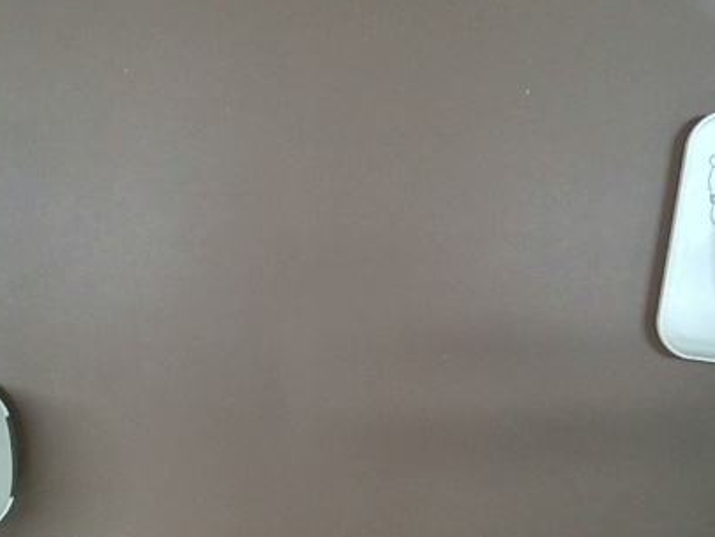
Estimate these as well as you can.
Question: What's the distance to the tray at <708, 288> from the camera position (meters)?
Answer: 0.634 m

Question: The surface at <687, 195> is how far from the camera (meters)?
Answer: 0.633 m

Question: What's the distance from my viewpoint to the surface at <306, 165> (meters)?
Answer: 0.597 m

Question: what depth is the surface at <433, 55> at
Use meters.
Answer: 0.612 m

